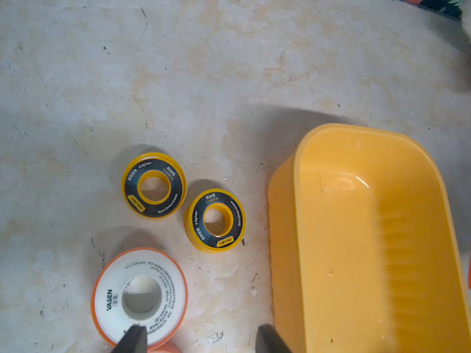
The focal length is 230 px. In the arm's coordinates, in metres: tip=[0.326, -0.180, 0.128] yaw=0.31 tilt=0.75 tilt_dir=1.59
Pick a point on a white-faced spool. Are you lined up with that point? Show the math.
White-faced spool: at (141, 298)
Where the gripper would land if it went straight down: (176, 302)
Gap right in the picture ≈ -0.028 m
Gap up in the picture ≈ 0.001 m
Picture right, in the arm's axes = (cos(yaw), sin(yaw)) = (cos(0.31), sin(0.31)) = (0.952, 0.305)
Picture up, in the arm's axes = (-sin(yaw), cos(yaw)) = (-0.305, 0.952)
Move = gap right × picture right + gap up × picture up = -0.028 × (0.952, 0.305) + 0.001 × (-0.305, 0.952) = (-0.027, -0.008) m
Target = tip + move = (0.326, -0.180) + (-0.027, -0.008) = (0.299, -0.188) m
Distance to move = √((-0.027)² + (-0.008)²) = 0.028 m
Lined up (within 0.02 m)? 0.028 ≥ 0.02, so no
